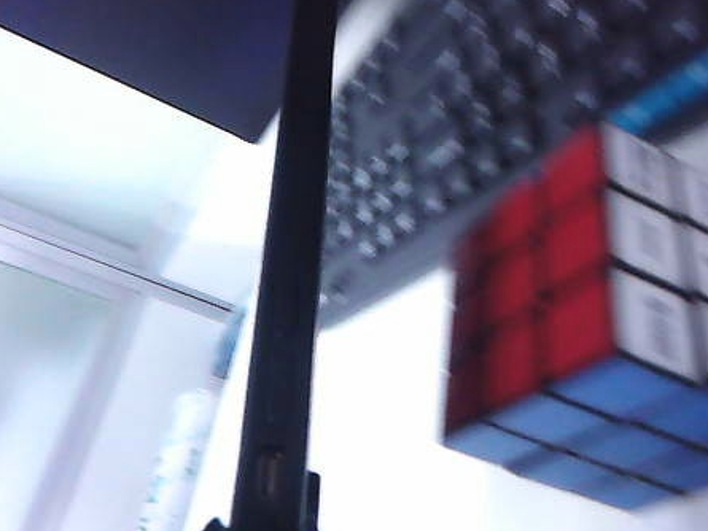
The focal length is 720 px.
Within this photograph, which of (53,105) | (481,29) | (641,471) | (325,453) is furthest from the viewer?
(53,105)

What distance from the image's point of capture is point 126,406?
0.797 m

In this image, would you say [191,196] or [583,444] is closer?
[583,444]

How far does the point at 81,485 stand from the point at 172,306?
21.5cm

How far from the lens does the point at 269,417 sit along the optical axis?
11.2 centimetres

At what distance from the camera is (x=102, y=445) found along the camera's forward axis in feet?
2.544

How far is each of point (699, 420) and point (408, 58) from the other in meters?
0.237

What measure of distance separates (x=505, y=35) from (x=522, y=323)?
0.151m

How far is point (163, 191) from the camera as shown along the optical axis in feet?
2.257

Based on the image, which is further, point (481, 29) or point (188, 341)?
point (188, 341)

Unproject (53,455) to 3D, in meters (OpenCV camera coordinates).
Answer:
(-0.313, 0.198, 0.753)

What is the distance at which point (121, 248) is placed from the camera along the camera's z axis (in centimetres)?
80.4

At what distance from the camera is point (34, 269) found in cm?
78.8

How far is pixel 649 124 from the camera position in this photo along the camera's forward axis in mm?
211

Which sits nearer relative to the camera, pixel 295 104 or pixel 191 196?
pixel 295 104

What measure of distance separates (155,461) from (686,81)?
705mm

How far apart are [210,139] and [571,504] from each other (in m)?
0.464

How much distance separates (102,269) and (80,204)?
89mm

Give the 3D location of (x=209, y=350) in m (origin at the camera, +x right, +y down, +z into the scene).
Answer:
(-0.168, 0.099, 0.838)

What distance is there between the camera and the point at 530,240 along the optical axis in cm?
16.7

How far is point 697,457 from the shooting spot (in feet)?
0.514

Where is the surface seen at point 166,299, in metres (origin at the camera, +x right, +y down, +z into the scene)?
(-0.219, 0.040, 0.840)

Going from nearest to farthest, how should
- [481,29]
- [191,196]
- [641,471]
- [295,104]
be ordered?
[295,104], [641,471], [481,29], [191,196]
